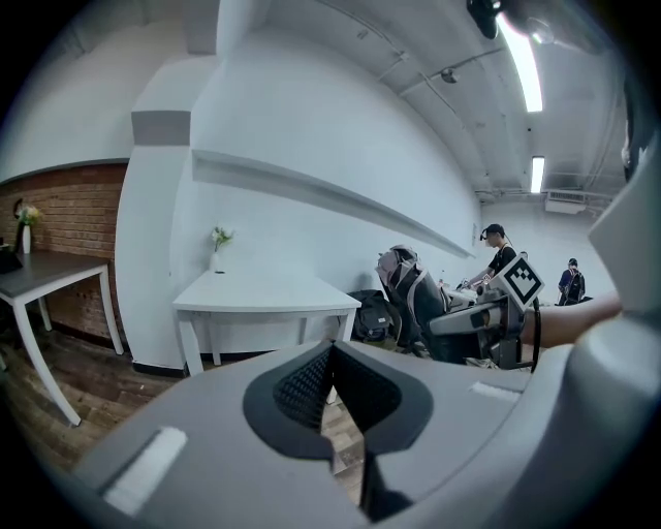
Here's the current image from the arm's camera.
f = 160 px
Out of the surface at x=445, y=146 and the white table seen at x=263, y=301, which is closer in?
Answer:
white table seen at x=263, y=301
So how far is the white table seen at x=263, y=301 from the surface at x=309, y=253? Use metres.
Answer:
0.679
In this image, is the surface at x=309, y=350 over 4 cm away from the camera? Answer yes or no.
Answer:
Yes.
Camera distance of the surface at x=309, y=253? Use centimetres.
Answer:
121.6
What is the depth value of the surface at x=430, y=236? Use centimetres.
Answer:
202.9
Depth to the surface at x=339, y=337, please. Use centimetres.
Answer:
83.1
